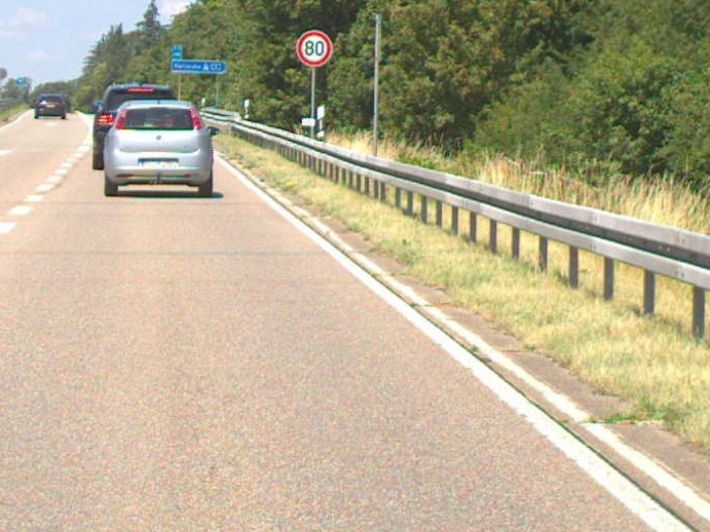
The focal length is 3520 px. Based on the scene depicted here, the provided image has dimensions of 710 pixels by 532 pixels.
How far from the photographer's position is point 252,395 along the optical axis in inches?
715

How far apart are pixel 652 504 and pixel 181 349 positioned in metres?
7.88

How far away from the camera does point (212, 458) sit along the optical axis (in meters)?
15.1

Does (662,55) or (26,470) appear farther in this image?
(662,55)

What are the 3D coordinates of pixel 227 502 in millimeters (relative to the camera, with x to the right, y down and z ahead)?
(-481, 889, 13340)

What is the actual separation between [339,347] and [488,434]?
5.48m

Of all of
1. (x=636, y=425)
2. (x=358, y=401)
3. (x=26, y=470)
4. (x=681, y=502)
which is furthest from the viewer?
(x=358, y=401)

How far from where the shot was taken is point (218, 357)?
20.8 meters

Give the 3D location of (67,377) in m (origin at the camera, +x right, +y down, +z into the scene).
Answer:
(-1.57, 0.61, 19.17)

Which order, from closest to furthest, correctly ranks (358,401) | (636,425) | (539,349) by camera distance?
(636,425) < (358,401) < (539,349)

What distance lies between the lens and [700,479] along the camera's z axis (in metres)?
14.5

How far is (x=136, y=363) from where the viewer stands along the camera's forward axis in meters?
20.1

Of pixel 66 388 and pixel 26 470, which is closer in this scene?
pixel 26 470

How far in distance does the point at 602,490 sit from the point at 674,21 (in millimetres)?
35301

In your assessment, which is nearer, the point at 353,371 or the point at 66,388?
the point at 66,388

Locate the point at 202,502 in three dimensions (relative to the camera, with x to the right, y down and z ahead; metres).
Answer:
(-0.58, 0.89, 13.33)

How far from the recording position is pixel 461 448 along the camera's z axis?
15.6 metres

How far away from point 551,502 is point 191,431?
3.09 m

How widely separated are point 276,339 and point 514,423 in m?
5.45

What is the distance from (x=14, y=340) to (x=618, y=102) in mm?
24955

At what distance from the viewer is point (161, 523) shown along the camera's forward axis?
12833mm

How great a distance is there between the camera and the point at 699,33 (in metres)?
48.3

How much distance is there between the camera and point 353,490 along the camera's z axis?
13.9 metres
